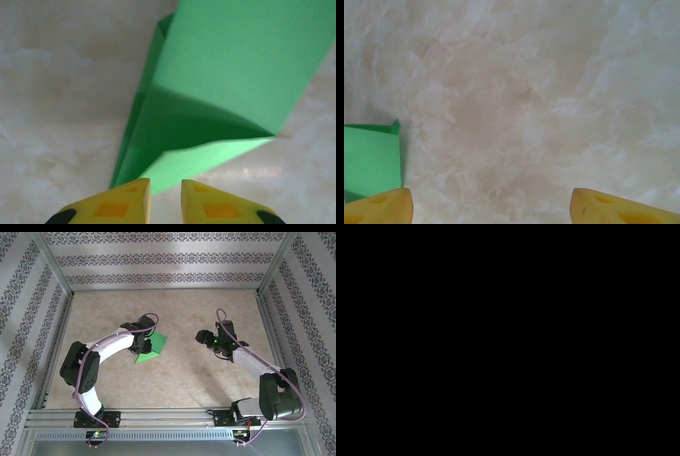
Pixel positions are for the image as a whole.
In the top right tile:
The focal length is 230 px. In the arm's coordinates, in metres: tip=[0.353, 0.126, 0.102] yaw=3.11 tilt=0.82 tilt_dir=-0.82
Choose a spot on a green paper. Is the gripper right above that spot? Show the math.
Green paper: pixel (369, 162)
Spot straight below the gripper: (568, 171)
Gap right in the image ≈ -0.236 m
Gap up in the image ≈ -0.006 m (measured parallel to the ground, though from here the point appears above the landing spot)
Image right, in the arm's axes = (cos(yaw), sin(yaw)) = (cos(3.11), sin(3.11)) = (-1.000, 0.032)
Image up, in the arm's axes = (-sin(yaw), cos(yaw)) = (-0.032, -1.000)
Move = gap right × image right + gap up × image up = -0.236 × (-1.000, 0.032) + (-0.006) × (-0.032, -1.000) = (0.236, -0.002) m
Target = tip + move = (0.353, 0.126) + (0.236, -0.002) = (0.589, 0.124) m
Distance to move = √(0.236² + (-0.002)²) = 0.236 m
Lined up (within 0.02 m)? 0.236 ≥ 0.02, so no
